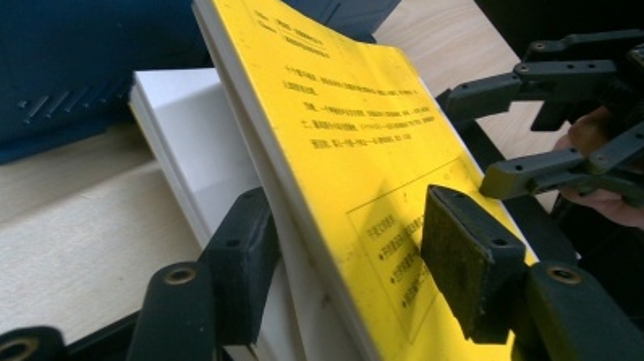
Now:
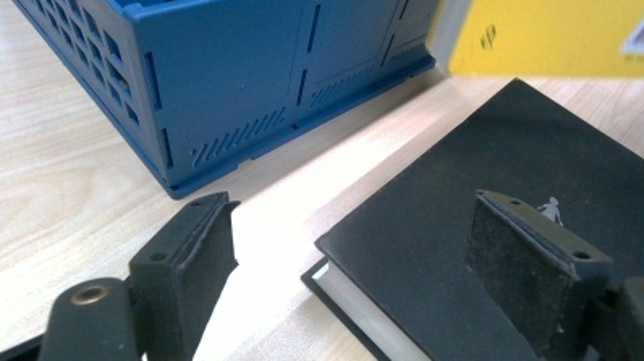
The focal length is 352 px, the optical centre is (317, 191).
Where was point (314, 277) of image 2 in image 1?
hidden
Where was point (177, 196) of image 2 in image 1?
out of view
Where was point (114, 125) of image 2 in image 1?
out of view
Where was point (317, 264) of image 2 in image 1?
hidden
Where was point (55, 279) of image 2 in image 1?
out of view
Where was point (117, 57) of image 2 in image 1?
out of view
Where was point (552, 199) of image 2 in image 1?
hidden
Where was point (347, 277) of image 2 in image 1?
hidden
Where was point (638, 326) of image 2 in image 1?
on the gripper
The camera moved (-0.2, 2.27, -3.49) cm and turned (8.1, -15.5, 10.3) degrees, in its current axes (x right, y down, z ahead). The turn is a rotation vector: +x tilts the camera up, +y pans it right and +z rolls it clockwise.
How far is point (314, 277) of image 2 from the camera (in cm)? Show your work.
Match in image 1: hidden, so can't triangulate
Depth ≈ 16.8 cm
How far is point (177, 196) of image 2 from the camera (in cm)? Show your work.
Match in image 1: out of view, so can't triangulate
Depth ≈ 18.0 cm
